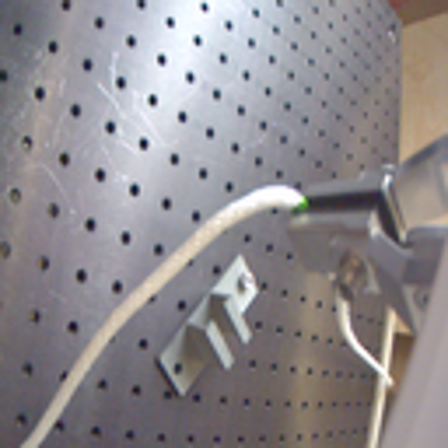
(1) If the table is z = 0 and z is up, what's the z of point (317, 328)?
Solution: about 0 millimetres
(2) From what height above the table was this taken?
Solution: about 227 millimetres
